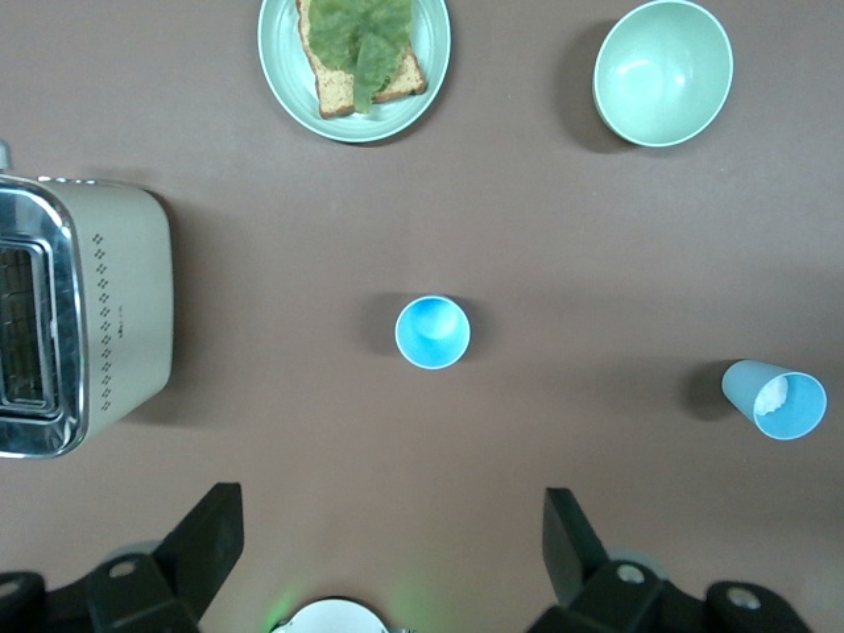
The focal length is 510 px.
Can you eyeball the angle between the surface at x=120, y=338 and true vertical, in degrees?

0 degrees

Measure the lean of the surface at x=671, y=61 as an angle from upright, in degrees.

73 degrees

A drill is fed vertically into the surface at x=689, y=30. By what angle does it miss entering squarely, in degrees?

44 degrees

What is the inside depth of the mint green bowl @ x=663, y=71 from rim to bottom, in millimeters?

34 millimeters

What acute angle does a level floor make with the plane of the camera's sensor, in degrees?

12 degrees

